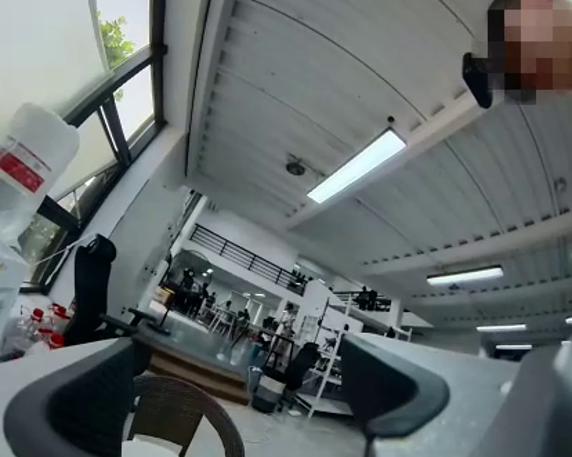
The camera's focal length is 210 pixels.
(1) How far is the far-off chair near (220, 427) from me, looking through this camera in metres?
Solution: 0.62
(2) Depth reading at pixel (235, 363) in metres?
Solution: 3.20
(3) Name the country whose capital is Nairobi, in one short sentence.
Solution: Nairobi is the capital of Kenya.
(4) depth of pixel (187, 390)
Report lengths in metres.
Solution: 0.67
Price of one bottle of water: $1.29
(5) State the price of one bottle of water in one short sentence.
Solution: One bottle of water costs $1.29.
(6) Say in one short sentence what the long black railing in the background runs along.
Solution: The black railing runs along the edge of the white upper level.
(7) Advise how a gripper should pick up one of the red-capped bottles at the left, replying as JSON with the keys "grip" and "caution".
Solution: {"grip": "close gently around the body just below the cap", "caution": "avoid squeezing hard or knocking over the neighbouring bottles"}
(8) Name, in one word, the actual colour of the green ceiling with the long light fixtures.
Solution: White
